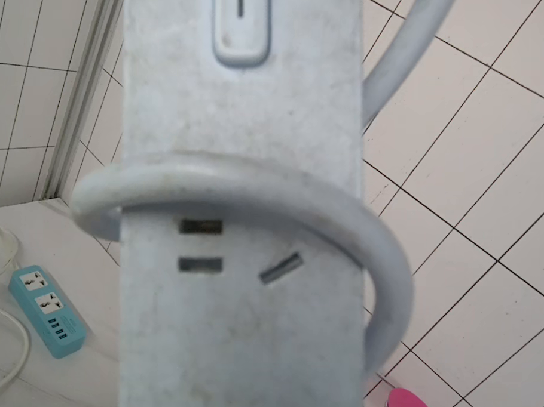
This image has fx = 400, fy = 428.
how long is the power strip at (40, 298)
(A) 0.16 metres
(B) 0.10 metres
(A)

How far does the camera sit from the power strip at (40, 298)?
(A) 0.36 metres
(B) 0.64 metres
(C) 0.20 metres
(B)

